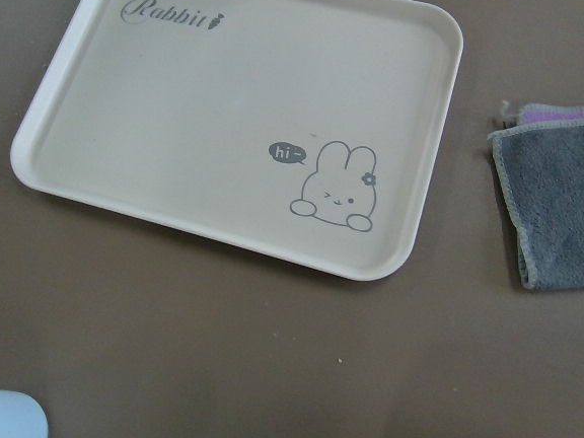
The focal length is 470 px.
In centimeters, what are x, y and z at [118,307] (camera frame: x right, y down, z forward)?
(-12.2, 6.2, 32.9)

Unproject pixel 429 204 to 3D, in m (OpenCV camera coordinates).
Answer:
(0.097, -0.010, 0.330)

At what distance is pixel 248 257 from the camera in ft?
1.086

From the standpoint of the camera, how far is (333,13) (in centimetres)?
37.8

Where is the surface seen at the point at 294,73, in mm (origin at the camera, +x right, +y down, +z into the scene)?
(2, -113, 366)

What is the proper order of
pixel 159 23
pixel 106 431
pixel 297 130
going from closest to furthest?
pixel 106 431
pixel 297 130
pixel 159 23

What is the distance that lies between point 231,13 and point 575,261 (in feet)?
1.032

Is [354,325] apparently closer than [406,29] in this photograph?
Yes

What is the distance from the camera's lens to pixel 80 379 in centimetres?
31.7

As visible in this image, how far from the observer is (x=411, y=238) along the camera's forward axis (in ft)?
1.023

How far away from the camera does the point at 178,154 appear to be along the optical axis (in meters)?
0.356

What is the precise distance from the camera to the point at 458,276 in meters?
0.315

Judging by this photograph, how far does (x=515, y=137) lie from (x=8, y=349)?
1.257ft

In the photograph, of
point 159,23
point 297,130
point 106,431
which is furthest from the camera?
point 159,23

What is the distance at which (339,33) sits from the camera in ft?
1.221

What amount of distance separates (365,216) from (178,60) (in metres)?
0.196

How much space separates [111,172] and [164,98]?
0.071 m

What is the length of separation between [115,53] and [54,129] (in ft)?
0.260

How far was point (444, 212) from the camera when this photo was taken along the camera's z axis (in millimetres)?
328

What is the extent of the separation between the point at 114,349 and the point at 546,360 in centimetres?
28.6

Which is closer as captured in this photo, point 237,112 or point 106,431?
point 106,431

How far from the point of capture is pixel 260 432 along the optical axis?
299mm

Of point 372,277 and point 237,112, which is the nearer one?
point 372,277
